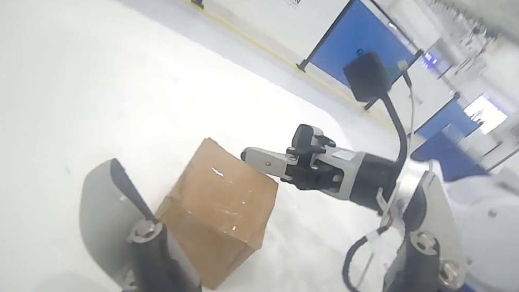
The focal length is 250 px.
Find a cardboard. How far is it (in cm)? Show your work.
Pixel: (217, 209)
Endpoints: (172, 188), (260, 247)
Span in the image = √((260 − 172)² + (247 − 188)²) = 106 px
Physical span ≈ 7.5 cm
Distance = focal length × physical span / span in the image = 250 × 7.5 / 106 = 17.7 cm
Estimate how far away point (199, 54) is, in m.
0.509
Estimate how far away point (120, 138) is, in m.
0.267
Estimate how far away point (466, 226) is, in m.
0.202
